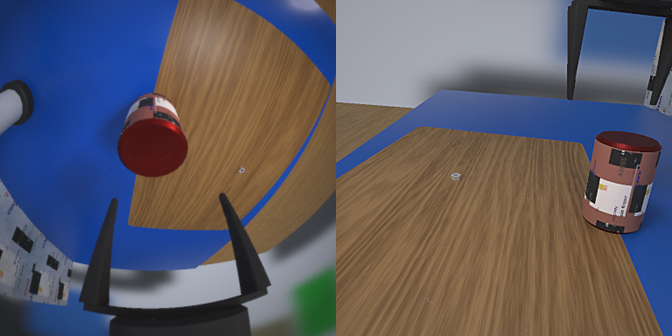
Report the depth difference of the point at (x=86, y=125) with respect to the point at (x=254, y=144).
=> approx. -5.7 centimetres
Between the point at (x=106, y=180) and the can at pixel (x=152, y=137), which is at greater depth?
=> the point at (x=106, y=180)
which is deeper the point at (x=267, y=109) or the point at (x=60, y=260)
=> the point at (x=60, y=260)
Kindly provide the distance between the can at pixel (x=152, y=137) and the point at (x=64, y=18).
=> approx. 23.3 centimetres
